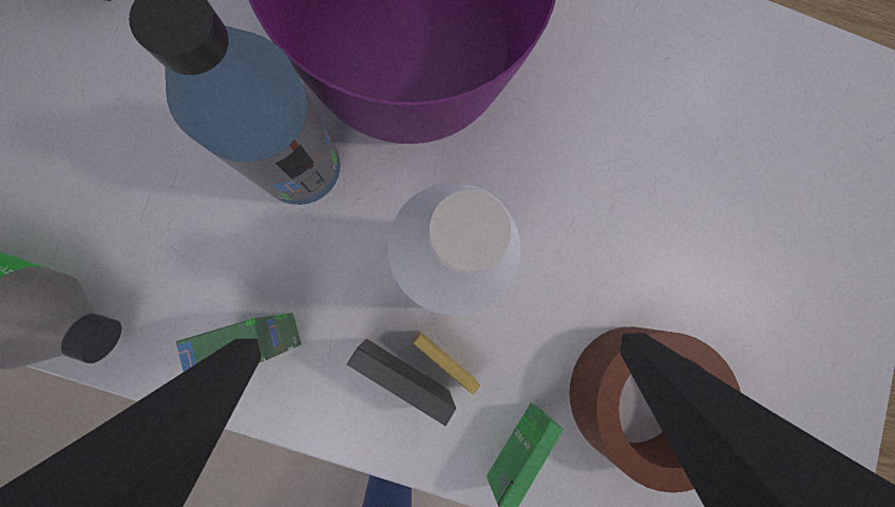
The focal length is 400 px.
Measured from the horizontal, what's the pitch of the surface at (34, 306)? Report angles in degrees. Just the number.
47
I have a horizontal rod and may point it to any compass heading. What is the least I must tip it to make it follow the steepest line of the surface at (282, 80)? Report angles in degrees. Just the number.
61
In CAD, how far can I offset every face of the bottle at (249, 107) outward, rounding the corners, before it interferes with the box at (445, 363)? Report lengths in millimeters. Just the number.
131
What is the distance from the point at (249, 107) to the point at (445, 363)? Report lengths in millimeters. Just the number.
199
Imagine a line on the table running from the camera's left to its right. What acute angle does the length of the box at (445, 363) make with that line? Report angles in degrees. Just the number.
40
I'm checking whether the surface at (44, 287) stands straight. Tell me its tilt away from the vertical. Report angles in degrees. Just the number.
24
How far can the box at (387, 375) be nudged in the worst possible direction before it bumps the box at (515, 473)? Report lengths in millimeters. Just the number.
59
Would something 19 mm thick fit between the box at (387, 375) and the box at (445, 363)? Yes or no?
No
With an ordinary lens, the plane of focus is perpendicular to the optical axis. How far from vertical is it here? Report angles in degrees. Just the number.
82
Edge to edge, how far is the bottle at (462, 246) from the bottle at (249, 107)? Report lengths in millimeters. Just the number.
72
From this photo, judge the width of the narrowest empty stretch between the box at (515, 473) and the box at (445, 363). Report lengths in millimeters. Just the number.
48
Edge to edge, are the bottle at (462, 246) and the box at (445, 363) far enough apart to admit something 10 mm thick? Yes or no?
Yes
